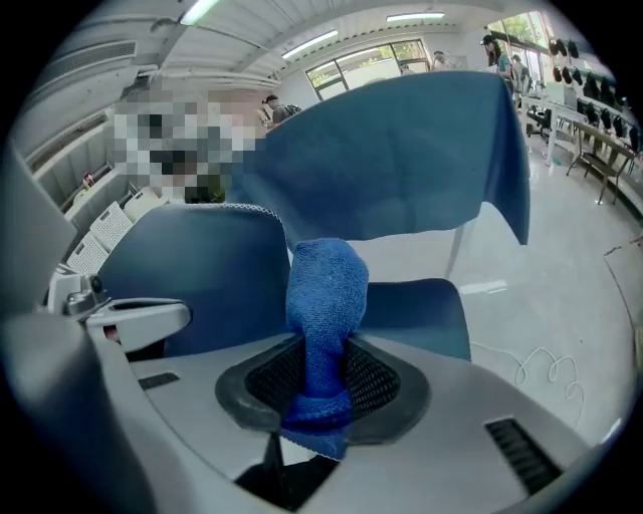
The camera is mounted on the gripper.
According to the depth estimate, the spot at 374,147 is 0.225 metres from the camera.
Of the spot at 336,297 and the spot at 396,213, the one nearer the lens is the spot at 336,297.
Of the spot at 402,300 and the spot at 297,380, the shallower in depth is the spot at 297,380.
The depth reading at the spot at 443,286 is 0.276 metres.
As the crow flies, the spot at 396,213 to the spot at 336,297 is 0.292 metres.
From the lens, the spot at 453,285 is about 0.270 metres away.
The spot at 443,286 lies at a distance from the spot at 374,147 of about 0.314 metres.
